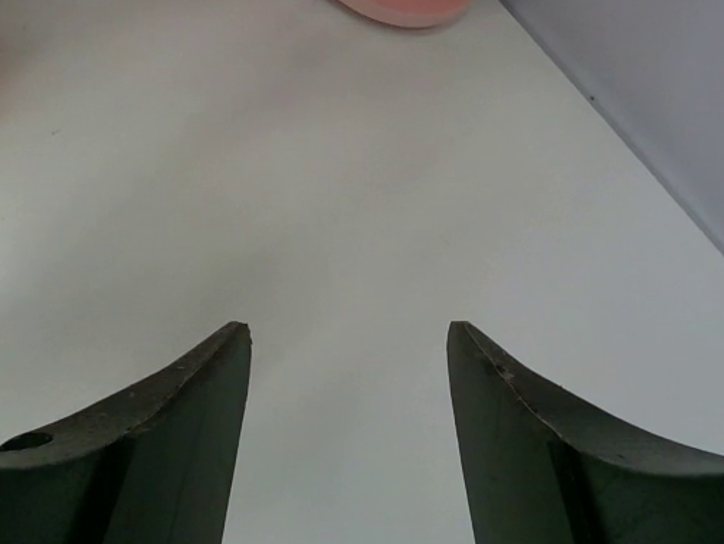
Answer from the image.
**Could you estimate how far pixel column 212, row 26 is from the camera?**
43.7 centimeters.

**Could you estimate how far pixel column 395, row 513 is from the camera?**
36.1 centimeters.

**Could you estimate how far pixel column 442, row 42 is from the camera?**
51.3 centimeters.

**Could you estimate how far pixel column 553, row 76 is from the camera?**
54.9 centimeters.

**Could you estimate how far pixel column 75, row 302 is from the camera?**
34.0 centimeters.

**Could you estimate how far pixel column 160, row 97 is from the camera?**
40.3 centimeters.

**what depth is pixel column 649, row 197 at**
53.7 centimeters.

